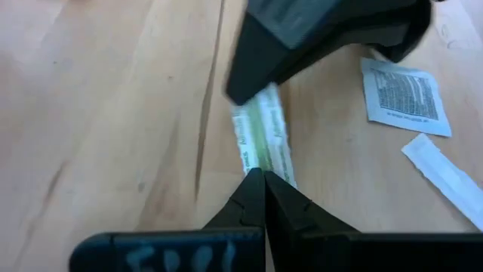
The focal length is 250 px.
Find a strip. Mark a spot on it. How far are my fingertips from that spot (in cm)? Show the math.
Where the fingertips would meet: at (266, 181), depth ≈ 11.0 cm
Strip: at (266, 164), depth ≈ 11.3 cm
Ahead = object depth − fingertip depth = 11.3 − 11.0 = 0.3 cm
Right of the fingertips ≈ 0.0 cm
Down from the fingertips ≈ -0.7 cm
Distance = √(ahead² + right² + down²) = √(0.3² + 0.0² + (-0.7)²) = 0.8 cm
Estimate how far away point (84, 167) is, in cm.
10.0
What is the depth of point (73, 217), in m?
0.091
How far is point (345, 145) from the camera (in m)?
0.131
